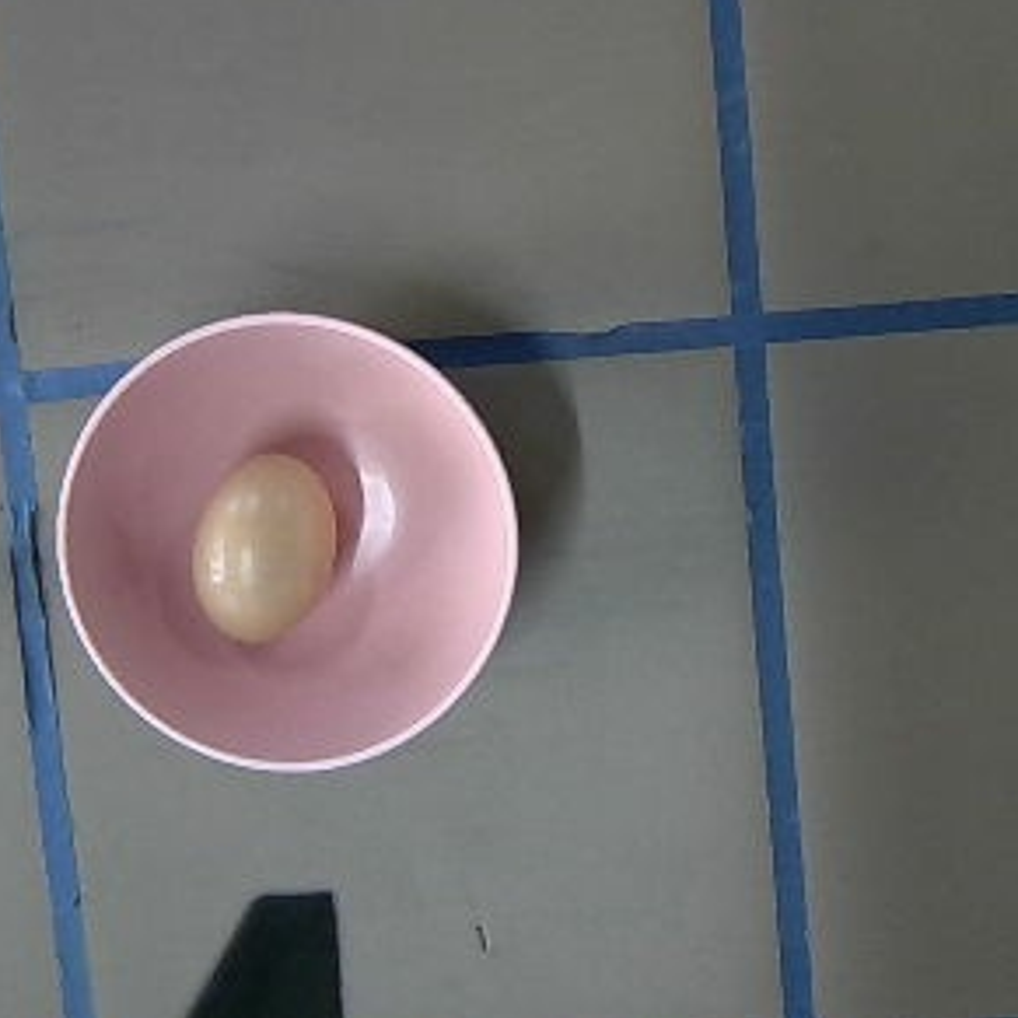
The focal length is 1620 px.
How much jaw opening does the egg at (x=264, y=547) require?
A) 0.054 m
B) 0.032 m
A
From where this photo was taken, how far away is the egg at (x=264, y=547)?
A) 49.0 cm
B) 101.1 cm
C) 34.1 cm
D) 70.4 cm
A
